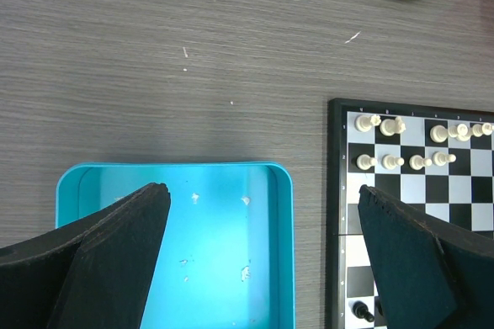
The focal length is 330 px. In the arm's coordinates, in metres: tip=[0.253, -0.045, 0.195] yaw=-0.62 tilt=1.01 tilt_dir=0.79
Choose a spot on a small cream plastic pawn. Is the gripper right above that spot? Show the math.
Small cream plastic pawn: at (417, 162)
Going straight down, the gripper lands at: (220, 190)
Offset right in the picture ≈ 0.209 m
Offset up in the picture ≈ 0.029 m
Picture right, in the arm's axes = (cos(yaw), sin(yaw)) = (cos(-0.62), sin(-0.62)) = (0.814, -0.581)
Picture up, in the arm's axes = (-sin(yaw), cos(yaw)) = (0.581, 0.814)
Move = offset right * picture right + offset up * picture up = 0.209 * (0.814, -0.581) + 0.029 * (0.581, 0.814) = (0.187, -0.098) m
Target = tip + move = (0.253, -0.045) + (0.187, -0.098) = (0.440, -0.143) m
Length of the move = sqrt(0.187^2 + (-0.098)^2) = 0.211 m
Lined up (within 0.02 m)? 0.211 >= 0.02, so no
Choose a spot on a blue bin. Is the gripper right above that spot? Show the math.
Blue bin: at (221, 297)
Going straight down, the gripper lands at: (220, 190)
Offset right in the picture ≈ 0.002 m
Offset up in the picture ≈ -0.103 m
Picture right, in the arm's axes = (cos(yaw), sin(yaw)) = (cos(-0.62), sin(-0.62)) = (0.814, -0.581)
Picture up, in the arm's axes = (-sin(yaw), cos(yaw)) = (0.581, 0.814)
Move = offset right * picture right + offset up * picture up = 0.002 * (0.814, -0.581) + (-0.103) * (0.581, 0.814) = (-0.058, -0.085) m
Target = tip + move = (0.253, -0.045) + (-0.058, -0.085) = (0.195, -0.130) m
Length of the move = sqrt((-0.058)^2 + (-0.085)^2) = 0.103 m
Lined up (within 0.02 m)? 0.103 >= 0.02, so no
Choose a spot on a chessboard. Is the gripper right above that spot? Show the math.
Chessboard: at (483, 193)
Going straight down, the gripper lands at: (220, 190)
Offset right in the picture ≈ 0.303 m
Offset up in the picture ≈ -0.005 m
Picture right, in the arm's axes = (cos(yaw), sin(yaw)) = (cos(-0.62), sin(-0.62)) = (0.814, -0.581)
Picture up, in the arm's axes = (-sin(yaw), cos(yaw)) = (0.581, 0.814)
Move = offset right * picture right + offset up * picture up = 0.303 * (0.814, -0.581) + (-0.005) * (0.581, 0.814) = (0.244, -0.180) m
Target = tip + move = (0.253, -0.045) + (0.244, -0.180) = (0.497, -0.225) m
Length of the move = sqrt(0.244^2 + (-0.180)^2) = 0.303 m
Lined up (within 0.02 m)? 0.303 >= 0.02, so no
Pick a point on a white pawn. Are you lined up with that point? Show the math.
White pawn: at (365, 123)
Going straight down, the gripper lands at: (220, 190)
Offset right in the picture ≈ 0.145 m
Offset up in the picture ≈ 0.069 m
Picture right, in the arm's axes = (cos(yaw), sin(yaw)) = (cos(-0.62), sin(-0.62)) = (0.814, -0.581)
Picture up, in the arm's axes = (-sin(yaw), cos(yaw)) = (0.581, 0.814)
Move = offset right * picture right + offset up * picture up = 0.145 * (0.814, -0.581) + 0.069 * (0.581, 0.814) = (0.158, -0.028) m
Target = tip + move = (0.253, -0.045) + (0.158, -0.028) = (0.411, -0.073) m
Length of the move = sqrt(0.158^2 + (-0.028)^2) = 0.160 m
Lined up (within 0.02 m)? 0.160 >= 0.02, so no
